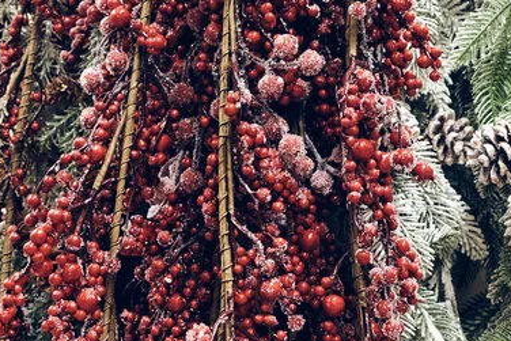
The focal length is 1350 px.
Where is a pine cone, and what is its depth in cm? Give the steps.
Pixel: (495, 154)
Endpoints: (495, 125), (496, 185)
Size in the image = √((496 − 495)² + (185 − 125)²) = 60 px
Physical size ≈ 4.8 cm
Distance from the camera = focal length × physical size / size in the image = 1350 × 4.8 / 60 = 108.0 cm
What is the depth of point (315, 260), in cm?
98.0
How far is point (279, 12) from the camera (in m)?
0.97
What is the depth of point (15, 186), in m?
1.07
